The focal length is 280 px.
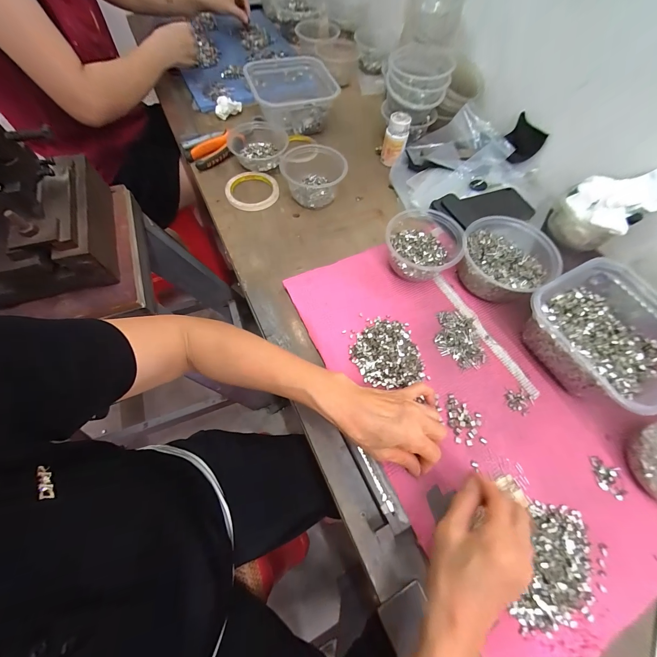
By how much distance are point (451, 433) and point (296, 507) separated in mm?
354

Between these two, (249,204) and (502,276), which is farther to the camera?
(249,204)

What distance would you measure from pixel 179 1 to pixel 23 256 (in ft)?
2.76

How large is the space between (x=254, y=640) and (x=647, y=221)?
862mm

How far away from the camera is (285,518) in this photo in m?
0.53

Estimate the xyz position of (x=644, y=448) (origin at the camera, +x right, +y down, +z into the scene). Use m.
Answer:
(0.361, 0.138, 0.322)

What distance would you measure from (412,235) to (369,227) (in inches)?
3.69

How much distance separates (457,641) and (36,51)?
953mm

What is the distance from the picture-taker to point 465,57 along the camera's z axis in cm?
60.6

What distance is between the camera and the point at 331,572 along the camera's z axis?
0.86 m

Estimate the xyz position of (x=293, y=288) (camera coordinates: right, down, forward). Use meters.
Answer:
(-0.054, -0.061, 0.436)

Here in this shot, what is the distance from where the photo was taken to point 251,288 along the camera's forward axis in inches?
17.46

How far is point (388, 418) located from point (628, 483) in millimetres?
312

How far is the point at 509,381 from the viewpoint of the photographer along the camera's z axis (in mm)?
384

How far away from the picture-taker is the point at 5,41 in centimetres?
47.1

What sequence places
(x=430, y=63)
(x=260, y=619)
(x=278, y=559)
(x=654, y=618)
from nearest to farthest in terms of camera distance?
(x=654, y=618), (x=260, y=619), (x=430, y=63), (x=278, y=559)

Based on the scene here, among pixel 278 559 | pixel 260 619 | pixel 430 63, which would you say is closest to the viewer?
pixel 260 619

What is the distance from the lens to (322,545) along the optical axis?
0.87 m

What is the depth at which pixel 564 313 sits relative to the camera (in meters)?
0.40

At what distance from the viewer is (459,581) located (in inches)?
8.80

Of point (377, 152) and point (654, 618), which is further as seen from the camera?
point (377, 152)

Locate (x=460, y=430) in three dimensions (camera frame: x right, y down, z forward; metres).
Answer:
(0.164, 0.127, 0.351)

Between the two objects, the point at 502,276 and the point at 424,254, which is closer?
the point at 502,276
